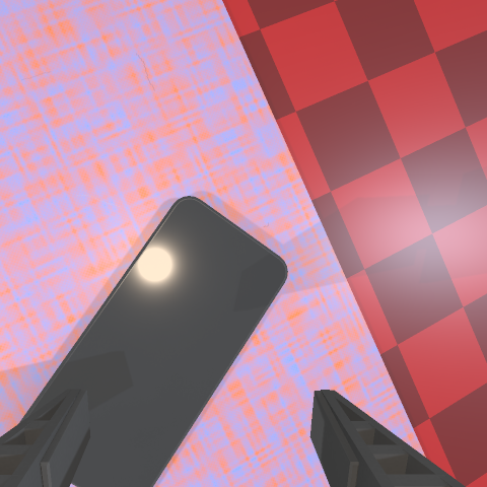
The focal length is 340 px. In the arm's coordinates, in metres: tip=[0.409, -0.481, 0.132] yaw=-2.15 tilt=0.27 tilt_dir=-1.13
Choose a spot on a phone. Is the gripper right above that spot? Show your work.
Phone: at (164, 342)
Going straight down, the gripper lands at: (184, 353)
Error right in the picture ≈ -0.010 m
Error up in the picture ≈ 0.006 m
Picture right, in the arm's axes = (cos(yaw), sin(yaw)) = (cos(-2.15), sin(-2.15)) = (-0.547, -0.837)
Picture up, in the arm's axes = (-sin(yaw), cos(yaw)) = (0.837, -0.547)
Move = error right × picture right + error up × picture up = -0.010 × (-0.547, -0.837) + 0.006 × (0.837, -0.547) = (0.010, 0.005) m
Goal = tip + move = (0.409, -0.481) + (0.010, 0.005) = (0.419, -0.476) m
Length of the move = √(0.010² + 0.005²) = 0.011 m
Lined up (within 0.02 m)? 0.011 < 0.02, so yes
